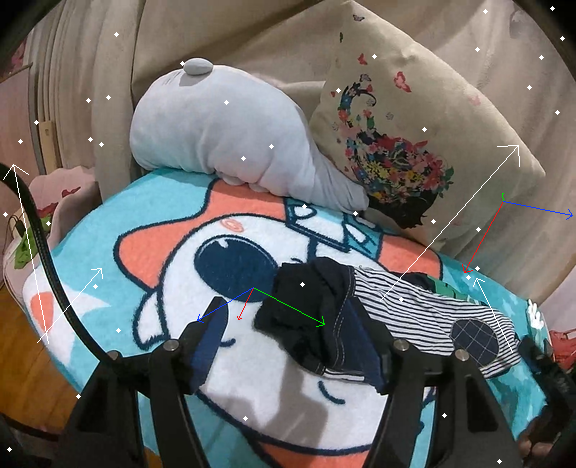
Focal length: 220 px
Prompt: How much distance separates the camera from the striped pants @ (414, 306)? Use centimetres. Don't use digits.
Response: Twenty-three centimetres

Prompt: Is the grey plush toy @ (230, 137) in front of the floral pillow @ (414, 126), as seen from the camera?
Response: No

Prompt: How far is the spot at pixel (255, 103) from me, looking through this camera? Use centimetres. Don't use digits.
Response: Twenty-six centimetres

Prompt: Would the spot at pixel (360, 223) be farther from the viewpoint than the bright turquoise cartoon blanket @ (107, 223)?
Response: Yes

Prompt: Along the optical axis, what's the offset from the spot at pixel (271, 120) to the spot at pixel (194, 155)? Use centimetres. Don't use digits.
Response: Four centimetres

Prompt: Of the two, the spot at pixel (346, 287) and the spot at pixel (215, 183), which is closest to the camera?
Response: The spot at pixel (346, 287)

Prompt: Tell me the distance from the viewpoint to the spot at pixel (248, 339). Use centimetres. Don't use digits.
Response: Nineteen centimetres

